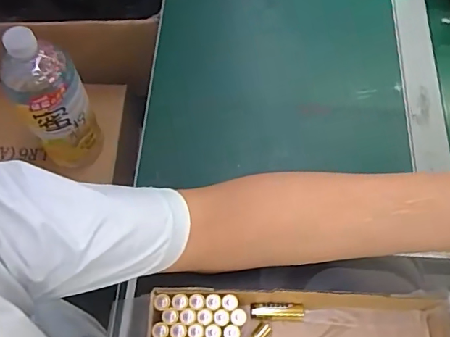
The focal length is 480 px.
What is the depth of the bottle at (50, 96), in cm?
58.3
